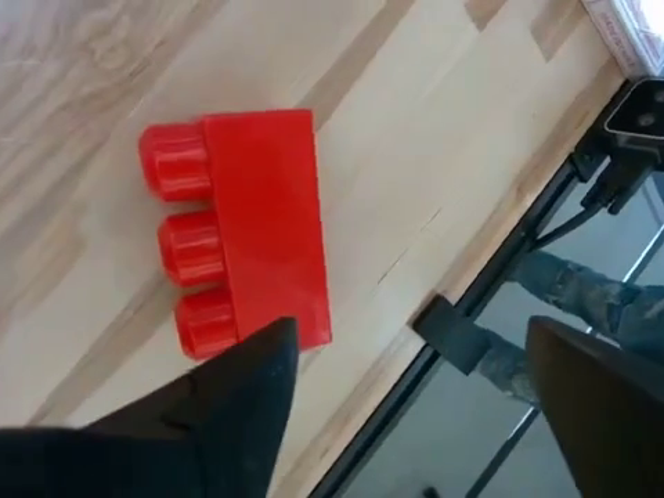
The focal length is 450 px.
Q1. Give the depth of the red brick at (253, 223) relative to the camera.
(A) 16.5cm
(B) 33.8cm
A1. (A)

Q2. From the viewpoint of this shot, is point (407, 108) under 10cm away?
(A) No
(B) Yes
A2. (A)

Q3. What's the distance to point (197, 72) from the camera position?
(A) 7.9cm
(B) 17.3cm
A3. (B)

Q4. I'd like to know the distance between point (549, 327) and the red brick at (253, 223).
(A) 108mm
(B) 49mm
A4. (A)

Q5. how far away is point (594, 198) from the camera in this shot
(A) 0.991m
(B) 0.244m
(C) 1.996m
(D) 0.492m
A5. (B)

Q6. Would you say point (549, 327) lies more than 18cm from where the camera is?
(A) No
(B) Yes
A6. (A)

